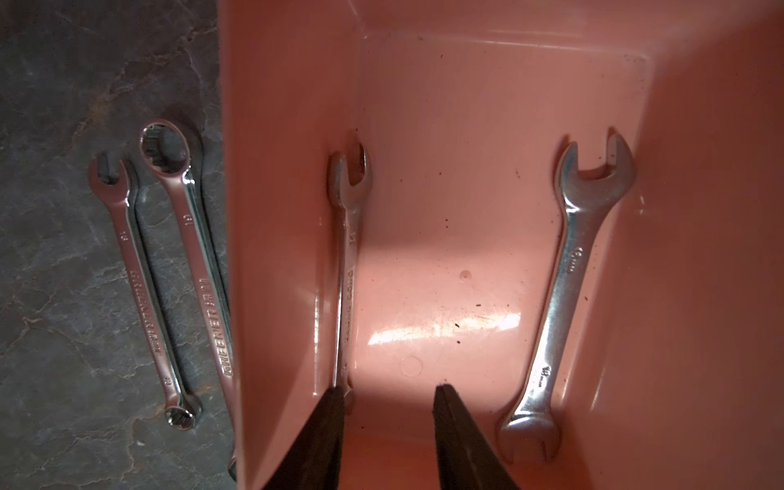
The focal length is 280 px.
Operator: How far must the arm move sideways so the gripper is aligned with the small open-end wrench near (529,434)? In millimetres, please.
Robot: 81 millimetres to the right
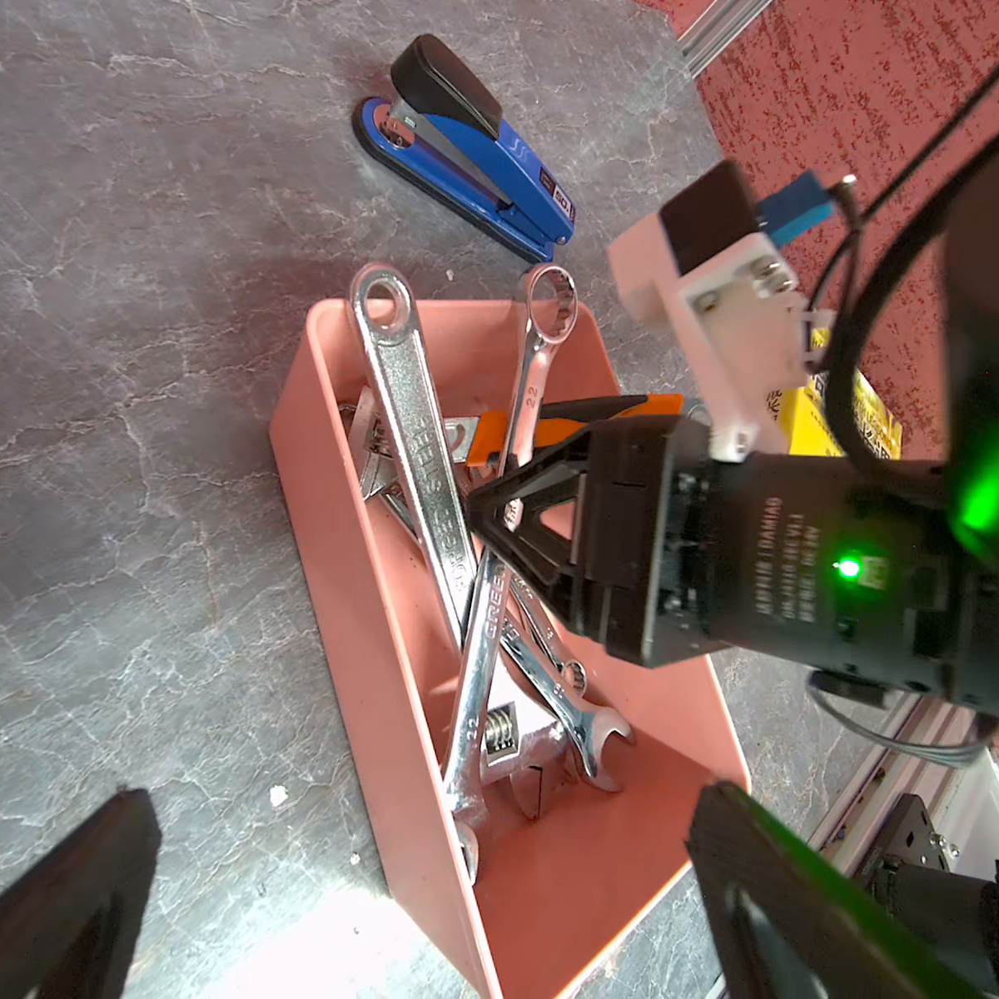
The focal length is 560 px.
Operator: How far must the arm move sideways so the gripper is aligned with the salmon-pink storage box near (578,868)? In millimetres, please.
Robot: 64 millimetres to the right
